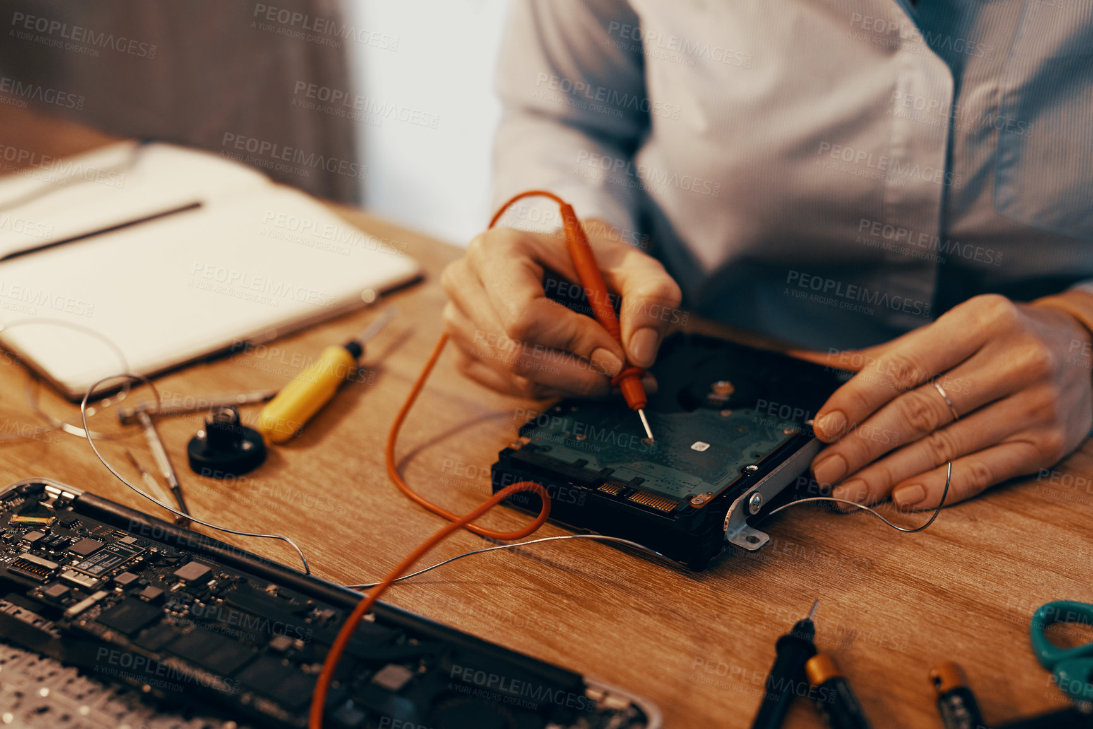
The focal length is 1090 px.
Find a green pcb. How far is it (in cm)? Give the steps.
Pixel: (672, 450)
Edge pixels: (524, 433), (788, 439)
Size in the image = √((788 − 524)² + (439 − 433)²) = 264 px
True size ≈ 10.8 cm
Distance from the camera = focal length × true size ÷ size in the image = 1090 × 10.8 ÷ 264 = 44.6 cm
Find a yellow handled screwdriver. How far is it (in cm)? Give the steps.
Pixel: (315, 385)
Edge pixels: (262, 435), (394, 308)
Size in the image = √((394 − 262)² + (435 − 308)²) = 183 px
True size ≈ 8.5 cm
Distance from the camera = focal length × true size ÷ size in the image = 1090 × 8.5 ÷ 183 = 50.6 cm
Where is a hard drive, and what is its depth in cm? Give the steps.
Pixel: (689, 455)
Edge pixels: (495, 491), (849, 376)
Size in the image = √((849 − 495)² + (491 − 376)²) = 372 px
True size ≈ 15.0 cm
Distance from the camera = focal length × true size ÷ size in the image = 1090 × 15.0 ÷ 372 = 44.0 cm
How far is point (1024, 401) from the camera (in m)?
0.452
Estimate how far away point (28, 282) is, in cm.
57.8
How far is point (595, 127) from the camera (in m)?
0.638
